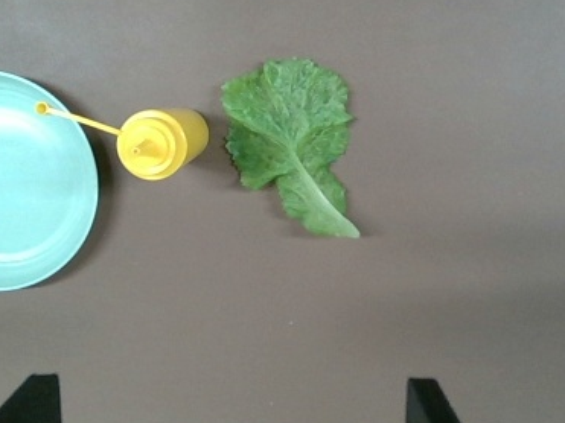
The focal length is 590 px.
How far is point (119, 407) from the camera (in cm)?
57.3
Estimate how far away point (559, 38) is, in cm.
52.4
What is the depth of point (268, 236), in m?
0.551
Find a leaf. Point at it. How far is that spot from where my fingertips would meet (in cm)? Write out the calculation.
Where the fingertips would meet: pixel (239, 391), depth ≈ 16.4 cm
Leaf: pixel (285, 110), depth ≈ 52.1 cm
Ahead = object depth - fingertip depth = 52.1 - 16.4 = 35.7 cm
Right of the fingertips ≈ 1.7 cm
Down from the fingertips ≈ -11.9 cm
Total distance = √(ahead² + right² + down²) = √(35.7² + 1.7² + (-11.9)²) = 37.7 cm
